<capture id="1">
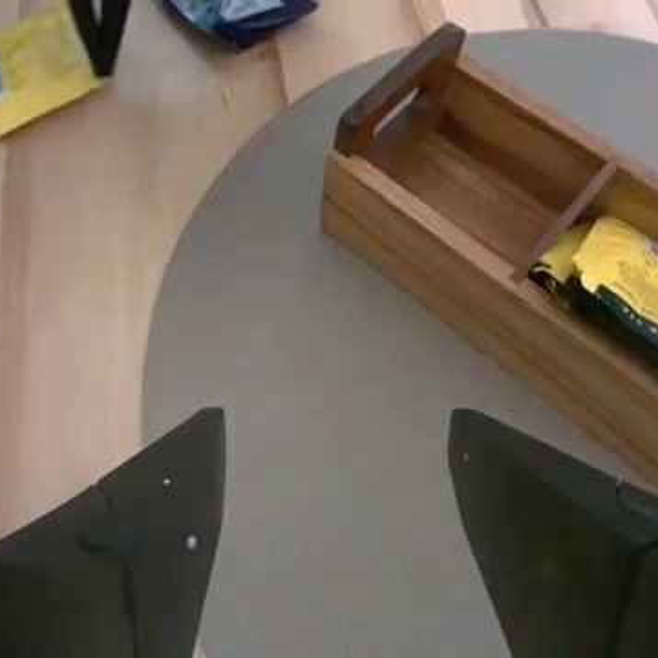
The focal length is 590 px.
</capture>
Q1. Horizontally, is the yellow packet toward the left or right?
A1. right

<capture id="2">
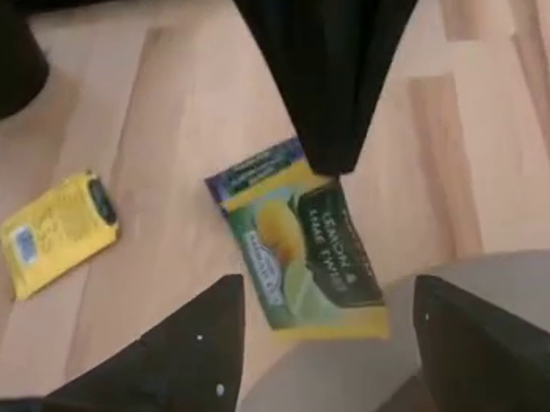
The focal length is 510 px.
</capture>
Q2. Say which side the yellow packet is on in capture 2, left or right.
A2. left

